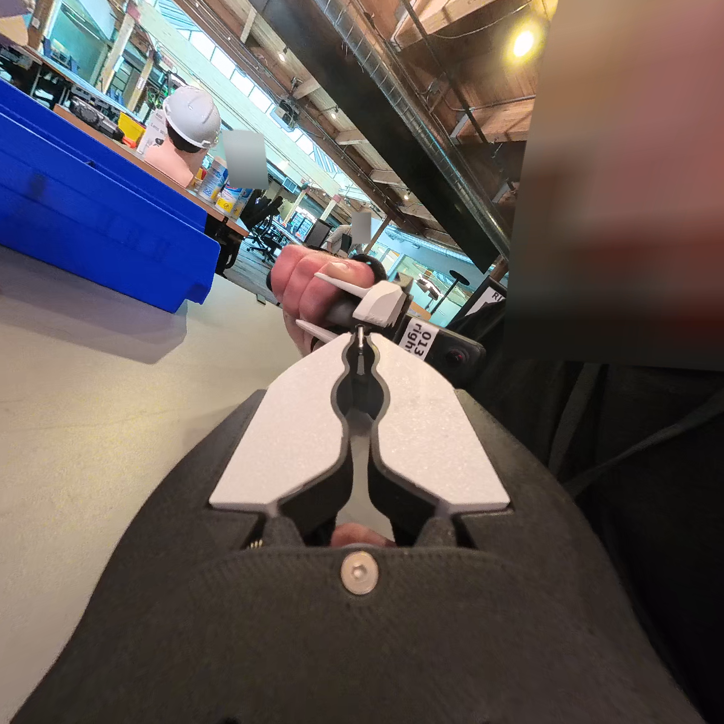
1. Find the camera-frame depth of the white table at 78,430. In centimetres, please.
17.4 centimeters
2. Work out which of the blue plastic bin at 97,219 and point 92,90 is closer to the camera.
the blue plastic bin at 97,219
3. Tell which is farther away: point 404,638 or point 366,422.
point 366,422
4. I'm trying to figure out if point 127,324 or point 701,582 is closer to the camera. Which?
point 701,582
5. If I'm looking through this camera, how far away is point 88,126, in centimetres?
111.7 centimeters
